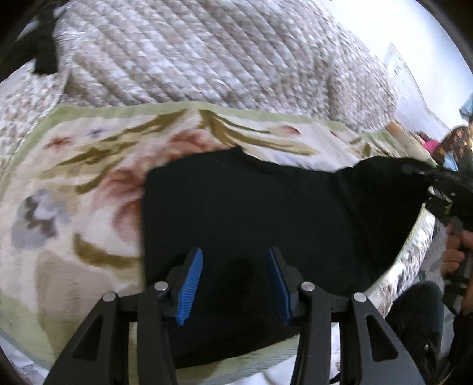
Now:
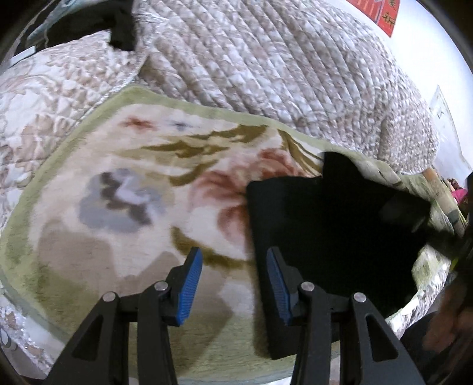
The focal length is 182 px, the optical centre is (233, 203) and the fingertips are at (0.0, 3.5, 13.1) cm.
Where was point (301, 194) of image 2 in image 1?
[204, 169]
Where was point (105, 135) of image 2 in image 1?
[31, 162]
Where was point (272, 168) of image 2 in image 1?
[178, 150]
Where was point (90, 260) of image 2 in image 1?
[19, 275]
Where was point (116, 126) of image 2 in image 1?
[40, 151]
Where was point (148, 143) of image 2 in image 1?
[63, 159]
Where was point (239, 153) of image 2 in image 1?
[148, 144]
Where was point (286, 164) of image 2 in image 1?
[197, 142]
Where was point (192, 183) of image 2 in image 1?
[97, 187]
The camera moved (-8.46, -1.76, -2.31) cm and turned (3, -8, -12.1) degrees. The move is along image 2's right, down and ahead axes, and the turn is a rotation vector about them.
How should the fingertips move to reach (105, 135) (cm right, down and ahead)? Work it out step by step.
Same point in image 1: (31, 162)
Lens distortion: too large to triangulate
Depth ≈ 20.6 cm
Right of the camera ≈ -19.0 cm
Down from the camera ≈ -10.0 cm
Offset = (right, down, depth) - fingertips = (-19.0, -10.0, 20.6) - (0.0, 3.5, 13.1) = (-19.0, -13.5, 7.5) cm
Is that point where the fingertips would close? no
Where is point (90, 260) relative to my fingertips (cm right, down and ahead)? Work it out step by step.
Same point in image 1: (19, 275)
Lens distortion: too large to triangulate
Depth ≈ 11.1 cm
Right of the camera ≈ -12.0 cm
Down from the camera ≈ 4.8 cm
Offset = (right, down, depth) - fingertips = (-12.0, 4.8, 11.1) - (0.0, 3.5, 13.1) = (-12.0, 1.3, -2.0) cm
Is that point where the fingertips would close? no
